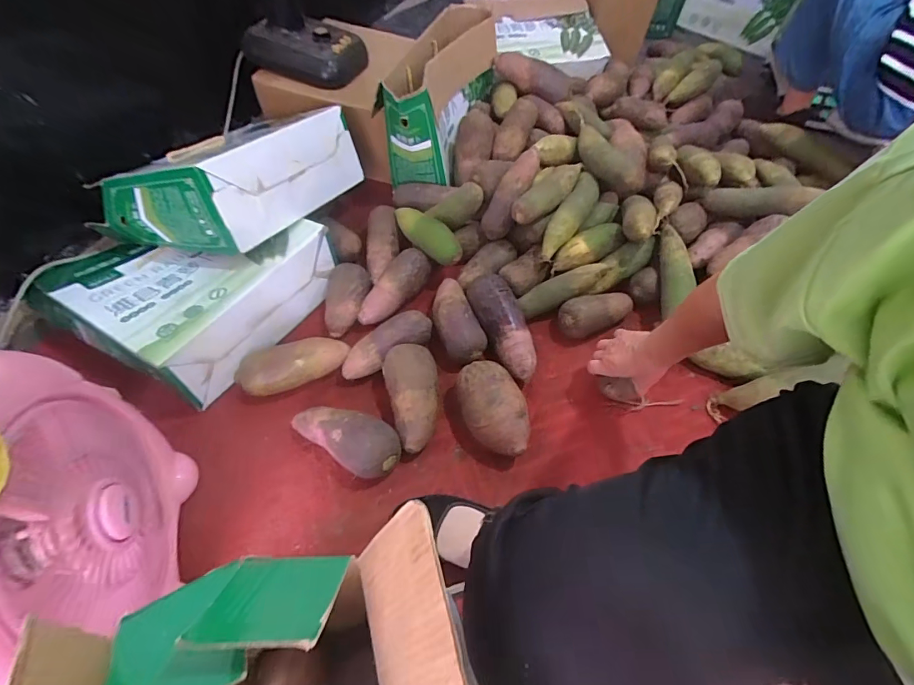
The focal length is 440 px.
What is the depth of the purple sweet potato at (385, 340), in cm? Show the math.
Endpoints: (340, 372), (431, 320)
Physical size ~ 17.9 cm
Size in pixels = sqrt((431 - 340)**2 + (372 - 320)**2) = 105 px
Depth = focal length * physical size / size in pixels = 440 * 17.9 / 105 = 75.0 cm
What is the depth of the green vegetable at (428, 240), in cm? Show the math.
Endpoints: (395, 210), (461, 258)
Physical size ~ 15.6 cm
Size in pixels = sqrt((461 - 395)**2 + (258 - 210)**2) = 82 px
Depth = focal length * physical size / size in pixels = 440 * 15.6 / 82 = 83.7 cm
